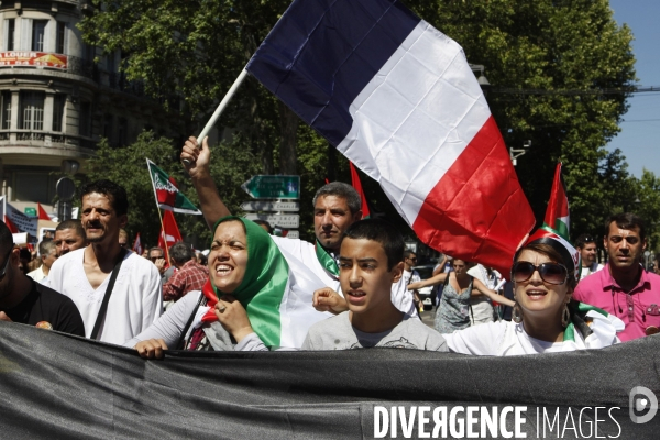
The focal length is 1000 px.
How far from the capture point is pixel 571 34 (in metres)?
39.2

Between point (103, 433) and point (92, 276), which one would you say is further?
point (92, 276)

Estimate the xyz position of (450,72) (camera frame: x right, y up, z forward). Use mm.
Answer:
(707, 868, 5855)

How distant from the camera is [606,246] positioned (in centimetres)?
641

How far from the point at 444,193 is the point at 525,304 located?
157cm

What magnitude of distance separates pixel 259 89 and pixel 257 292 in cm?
2212

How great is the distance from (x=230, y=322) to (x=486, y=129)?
229cm

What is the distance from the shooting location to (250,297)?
4.24m

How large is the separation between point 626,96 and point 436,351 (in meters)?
41.2

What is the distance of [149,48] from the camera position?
925 inches

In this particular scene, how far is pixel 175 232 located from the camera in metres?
15.5

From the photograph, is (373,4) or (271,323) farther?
(373,4)

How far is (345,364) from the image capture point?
3803 millimetres

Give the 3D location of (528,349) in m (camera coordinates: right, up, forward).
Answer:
(0.80, -0.52, 4.05)

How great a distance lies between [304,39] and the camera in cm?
576

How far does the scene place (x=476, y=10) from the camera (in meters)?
31.5

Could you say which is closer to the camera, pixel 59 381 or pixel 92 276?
pixel 59 381

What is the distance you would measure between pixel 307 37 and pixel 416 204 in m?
1.17

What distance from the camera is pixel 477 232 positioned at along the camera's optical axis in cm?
540

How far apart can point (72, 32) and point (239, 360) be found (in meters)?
40.2

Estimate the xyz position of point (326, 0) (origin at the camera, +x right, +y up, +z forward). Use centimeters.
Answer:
(-2, 128, 584)
